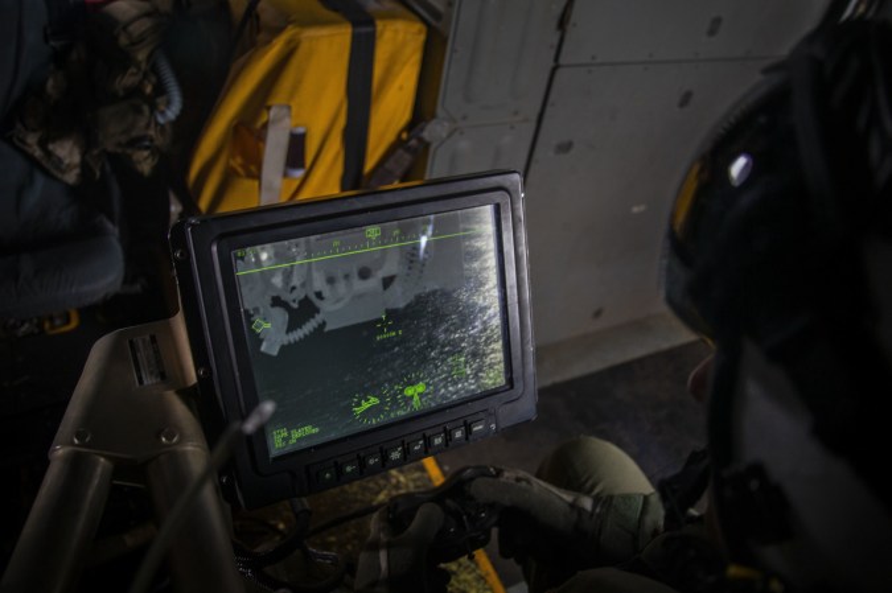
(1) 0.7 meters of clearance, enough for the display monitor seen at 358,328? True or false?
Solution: true
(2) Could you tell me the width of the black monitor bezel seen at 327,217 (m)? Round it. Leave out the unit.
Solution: 0.30
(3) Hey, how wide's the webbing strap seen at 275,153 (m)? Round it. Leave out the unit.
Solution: 0.04
